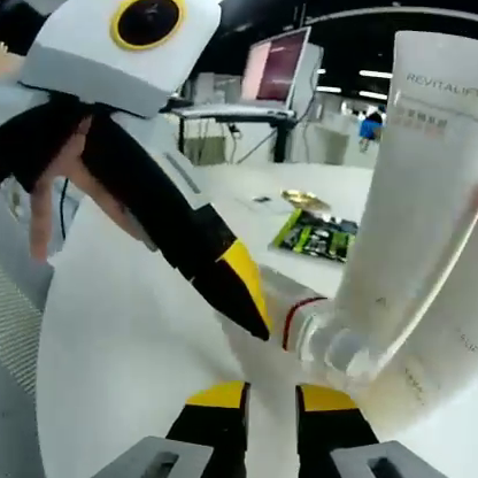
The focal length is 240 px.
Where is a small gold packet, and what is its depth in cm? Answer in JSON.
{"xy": [299, 200], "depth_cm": 35.6}
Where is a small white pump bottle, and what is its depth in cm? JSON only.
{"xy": [310, 328], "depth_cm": 10.7}
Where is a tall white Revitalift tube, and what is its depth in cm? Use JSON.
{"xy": [431, 180], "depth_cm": 6.9}
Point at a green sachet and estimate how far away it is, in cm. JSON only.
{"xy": [322, 232], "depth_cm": 28.0}
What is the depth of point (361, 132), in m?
2.450
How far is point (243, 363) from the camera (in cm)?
13.8
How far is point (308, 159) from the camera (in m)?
3.430
